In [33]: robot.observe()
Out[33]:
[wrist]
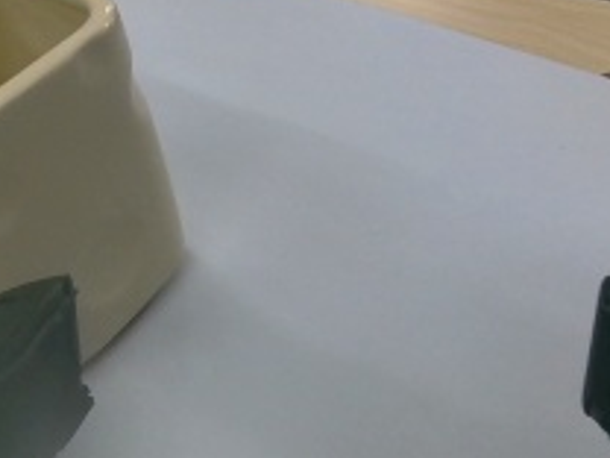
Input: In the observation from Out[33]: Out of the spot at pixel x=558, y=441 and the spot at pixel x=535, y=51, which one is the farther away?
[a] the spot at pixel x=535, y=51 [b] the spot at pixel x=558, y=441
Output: a
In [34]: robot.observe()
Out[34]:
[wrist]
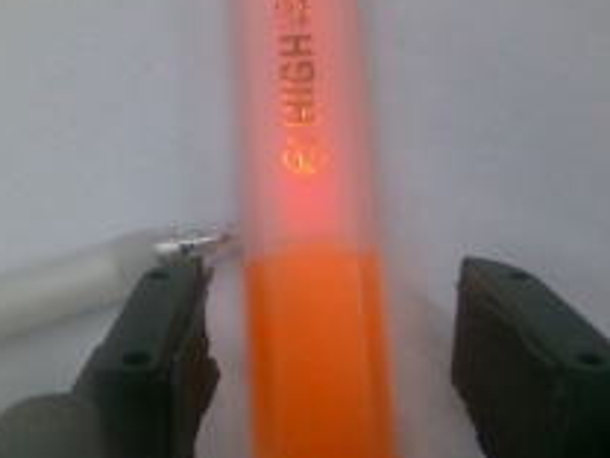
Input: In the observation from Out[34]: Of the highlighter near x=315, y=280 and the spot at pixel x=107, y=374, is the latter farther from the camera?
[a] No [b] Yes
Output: a
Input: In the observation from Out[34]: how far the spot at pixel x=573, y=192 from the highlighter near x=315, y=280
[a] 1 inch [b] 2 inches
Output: b
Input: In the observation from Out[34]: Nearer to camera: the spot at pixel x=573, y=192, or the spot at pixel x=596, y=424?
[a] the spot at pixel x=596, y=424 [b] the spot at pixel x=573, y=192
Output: a
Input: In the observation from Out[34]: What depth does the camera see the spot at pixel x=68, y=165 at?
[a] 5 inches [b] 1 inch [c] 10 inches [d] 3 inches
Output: a
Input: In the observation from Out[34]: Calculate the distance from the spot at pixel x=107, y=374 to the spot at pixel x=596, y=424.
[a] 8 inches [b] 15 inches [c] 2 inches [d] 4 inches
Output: c
